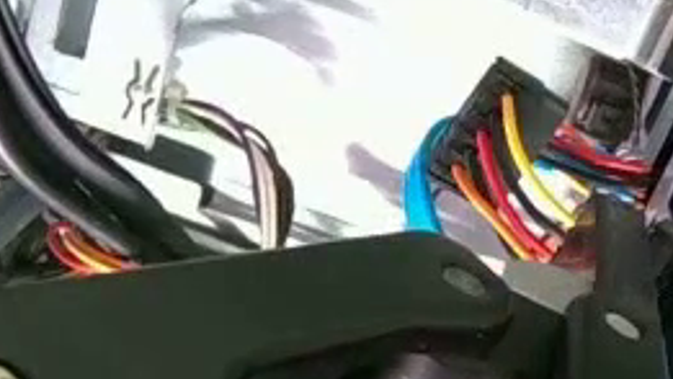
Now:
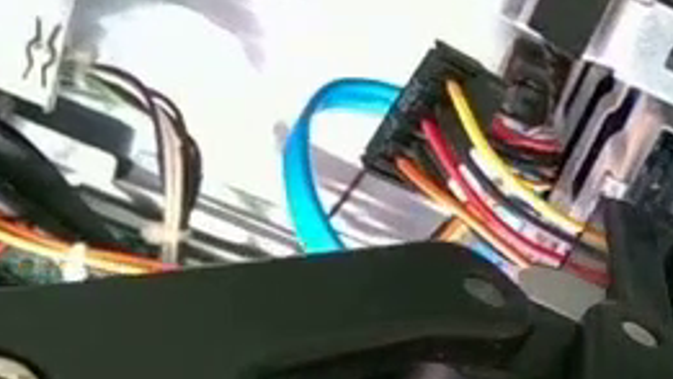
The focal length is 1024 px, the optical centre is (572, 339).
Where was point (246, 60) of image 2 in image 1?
[320, 84]
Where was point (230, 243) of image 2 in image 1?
hidden
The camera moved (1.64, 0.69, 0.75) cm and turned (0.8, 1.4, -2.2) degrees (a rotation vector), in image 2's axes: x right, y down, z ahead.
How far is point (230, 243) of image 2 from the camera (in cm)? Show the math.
Match in image 1: hidden, so can't triangulate
Depth ~ 33.8 cm
